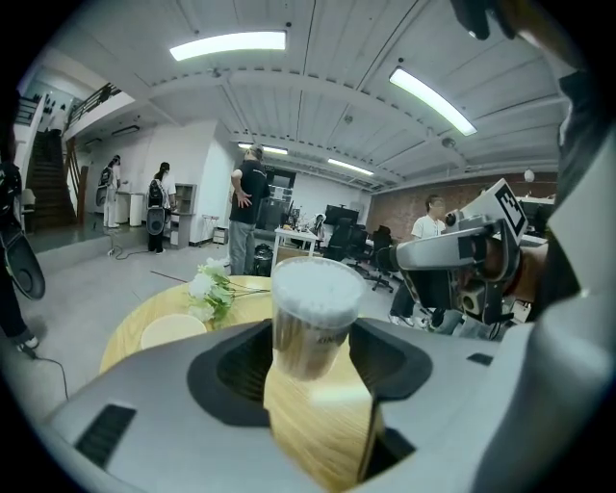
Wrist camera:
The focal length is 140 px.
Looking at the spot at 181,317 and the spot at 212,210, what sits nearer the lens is the spot at 181,317.
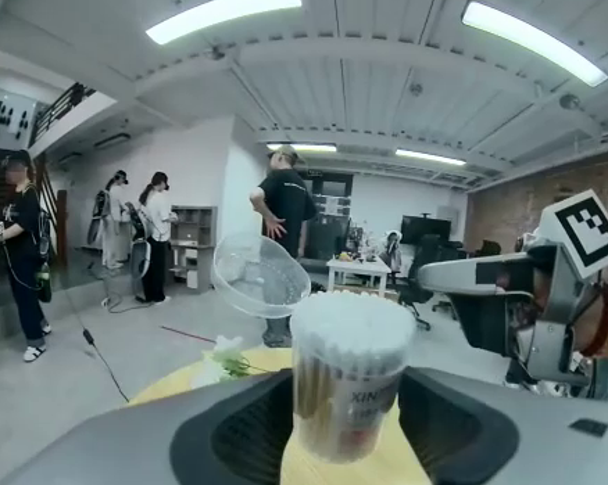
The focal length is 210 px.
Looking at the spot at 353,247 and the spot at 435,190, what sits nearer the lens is the spot at 353,247.
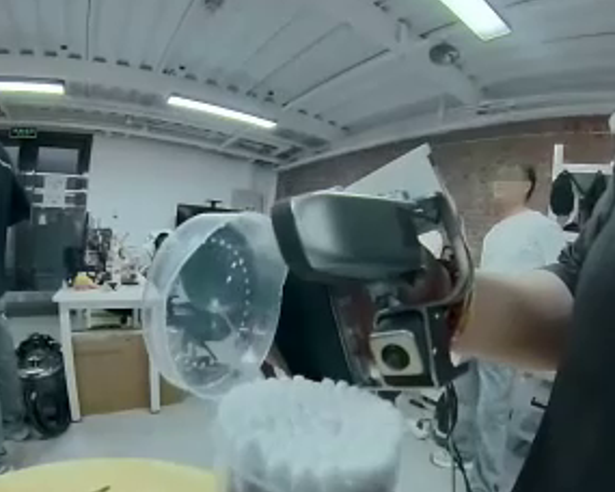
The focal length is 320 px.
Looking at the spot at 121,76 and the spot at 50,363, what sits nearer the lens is the spot at 50,363.
